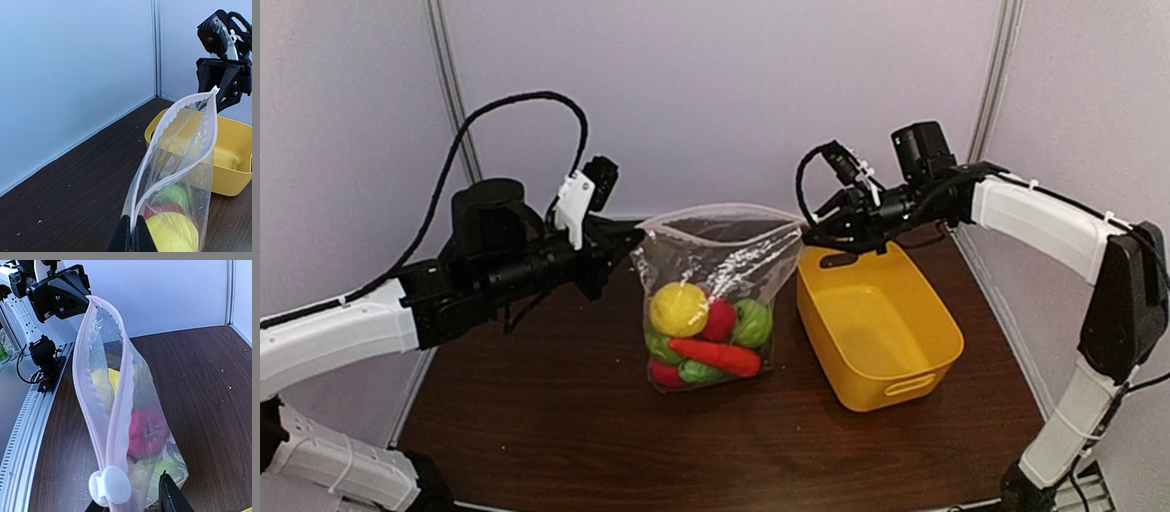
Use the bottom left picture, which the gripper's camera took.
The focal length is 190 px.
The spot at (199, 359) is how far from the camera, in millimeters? 562 millimeters.
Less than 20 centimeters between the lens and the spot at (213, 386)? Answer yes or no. No.
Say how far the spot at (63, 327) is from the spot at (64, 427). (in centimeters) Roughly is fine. 49 centimeters.
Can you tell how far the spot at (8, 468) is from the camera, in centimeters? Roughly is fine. 40 centimeters.
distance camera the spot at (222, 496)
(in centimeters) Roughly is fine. 27 centimeters.
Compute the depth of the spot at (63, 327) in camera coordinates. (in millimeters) 778 millimeters.
